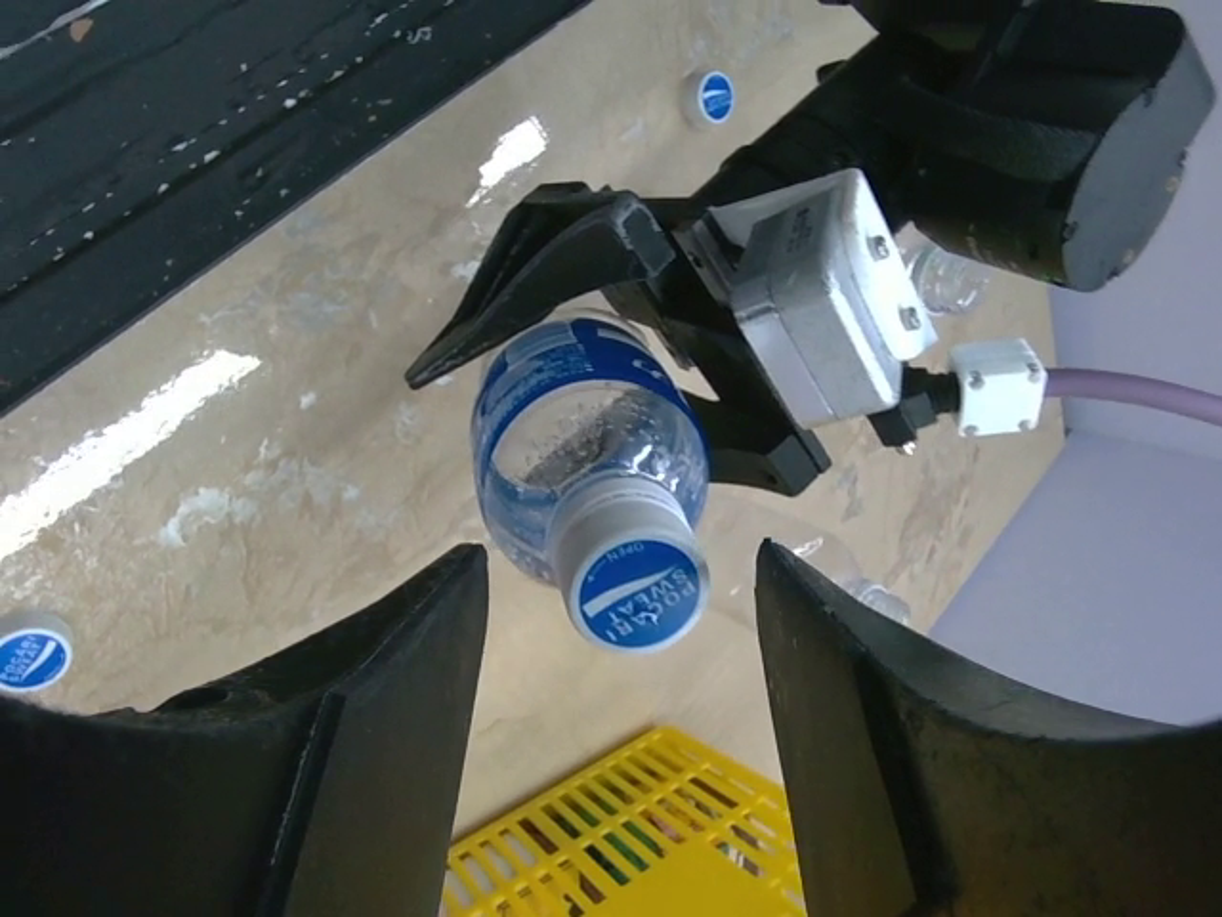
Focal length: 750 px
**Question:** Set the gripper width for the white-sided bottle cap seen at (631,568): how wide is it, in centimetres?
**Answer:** 2.8 centimetres

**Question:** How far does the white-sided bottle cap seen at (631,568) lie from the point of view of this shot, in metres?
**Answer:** 0.145 metres

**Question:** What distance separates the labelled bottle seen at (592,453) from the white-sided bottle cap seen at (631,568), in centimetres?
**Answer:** 4.1 centimetres

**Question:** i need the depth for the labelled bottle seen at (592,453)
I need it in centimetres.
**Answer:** 17.8 centimetres

